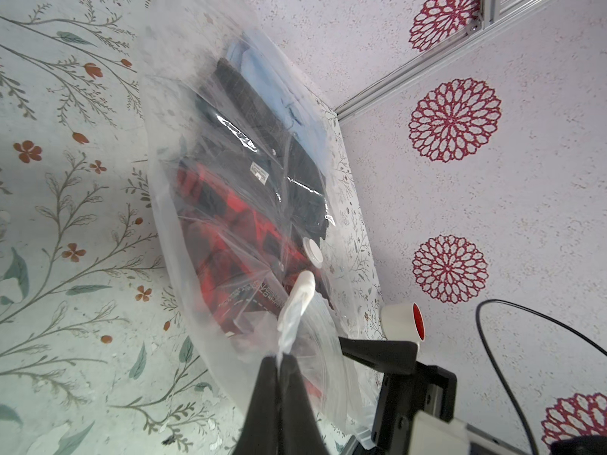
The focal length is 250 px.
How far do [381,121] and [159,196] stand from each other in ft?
2.484

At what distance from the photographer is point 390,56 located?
0.695 metres

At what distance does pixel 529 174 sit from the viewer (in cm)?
63.0

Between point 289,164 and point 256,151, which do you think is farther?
point 289,164

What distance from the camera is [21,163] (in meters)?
0.168

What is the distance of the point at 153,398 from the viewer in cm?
20.0

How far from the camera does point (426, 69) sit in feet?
2.411

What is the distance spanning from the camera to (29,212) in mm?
166

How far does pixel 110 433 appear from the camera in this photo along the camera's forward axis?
0.173 metres

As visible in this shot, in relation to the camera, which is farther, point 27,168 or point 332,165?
point 332,165

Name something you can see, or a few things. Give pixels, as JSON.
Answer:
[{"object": "small white slider clip", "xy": [299, 293]}]

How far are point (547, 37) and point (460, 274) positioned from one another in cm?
54.4

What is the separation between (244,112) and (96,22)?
6.99 inches

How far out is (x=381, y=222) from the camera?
2.703 feet

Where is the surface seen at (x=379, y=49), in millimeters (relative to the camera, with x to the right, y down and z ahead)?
(191, -429, 663)

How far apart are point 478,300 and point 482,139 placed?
0.384m

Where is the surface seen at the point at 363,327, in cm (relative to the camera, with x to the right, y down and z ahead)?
(12.8, 20.6, 57.0)

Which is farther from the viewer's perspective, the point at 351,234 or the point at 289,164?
the point at 351,234
